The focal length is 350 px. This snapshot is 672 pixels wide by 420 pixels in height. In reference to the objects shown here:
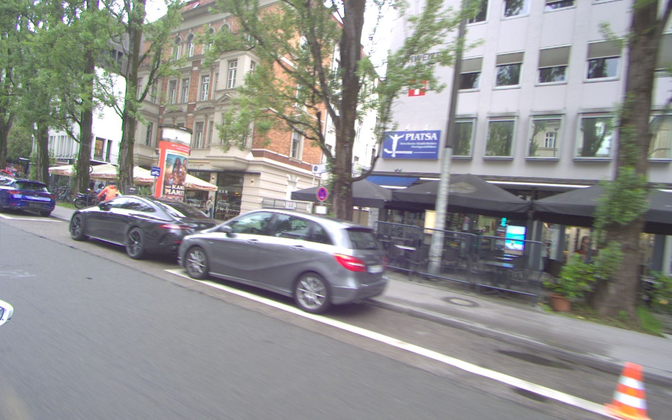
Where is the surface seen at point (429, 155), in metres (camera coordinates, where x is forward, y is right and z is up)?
(16.97, 4.51, 3.03)

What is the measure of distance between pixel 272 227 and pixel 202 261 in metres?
1.68

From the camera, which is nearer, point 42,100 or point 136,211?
point 136,211

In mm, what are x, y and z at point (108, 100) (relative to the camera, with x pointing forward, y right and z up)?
(17030, -11306, 5642)

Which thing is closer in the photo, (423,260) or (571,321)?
(571,321)

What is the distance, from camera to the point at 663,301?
23.2ft

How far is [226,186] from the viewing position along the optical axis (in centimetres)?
3084

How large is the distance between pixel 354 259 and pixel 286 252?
44.5 inches

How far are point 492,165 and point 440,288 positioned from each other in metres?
9.13

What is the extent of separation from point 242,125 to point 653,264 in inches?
607

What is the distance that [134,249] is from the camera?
8042 millimetres

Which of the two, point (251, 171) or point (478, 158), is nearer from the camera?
point (478, 158)

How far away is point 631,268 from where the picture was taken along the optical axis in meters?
7.42

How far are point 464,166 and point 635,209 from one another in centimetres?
920

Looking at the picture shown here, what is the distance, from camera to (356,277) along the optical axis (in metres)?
5.31

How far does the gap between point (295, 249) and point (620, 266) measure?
7.09 metres

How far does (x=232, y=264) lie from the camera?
6225 mm

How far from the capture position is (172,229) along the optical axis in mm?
7678

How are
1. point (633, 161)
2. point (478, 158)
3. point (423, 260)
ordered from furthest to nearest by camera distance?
point (478, 158) > point (423, 260) > point (633, 161)

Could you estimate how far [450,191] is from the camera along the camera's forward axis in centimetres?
1050

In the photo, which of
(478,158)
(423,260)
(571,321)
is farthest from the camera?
(478,158)

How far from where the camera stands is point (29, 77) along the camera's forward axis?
18.5 m

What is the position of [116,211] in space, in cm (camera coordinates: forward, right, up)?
(853, -547, 18)
